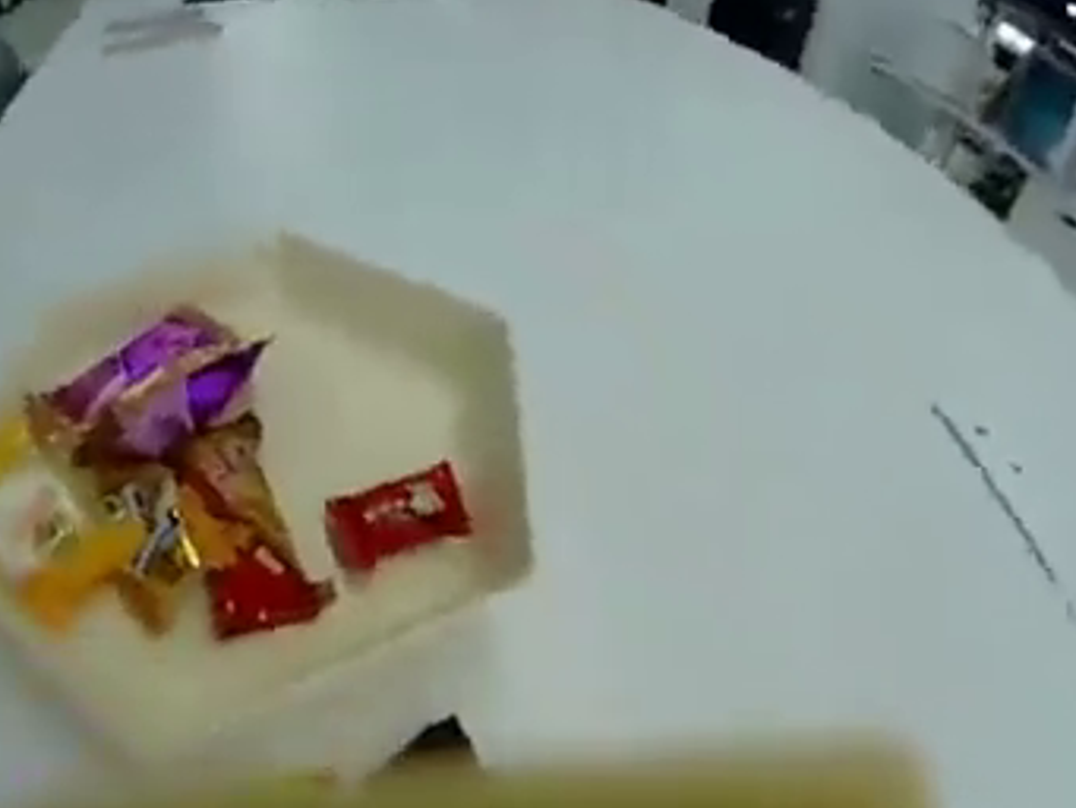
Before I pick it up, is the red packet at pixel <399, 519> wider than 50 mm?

no

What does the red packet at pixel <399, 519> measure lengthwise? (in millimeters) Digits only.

43

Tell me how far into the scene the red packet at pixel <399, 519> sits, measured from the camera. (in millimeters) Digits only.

208

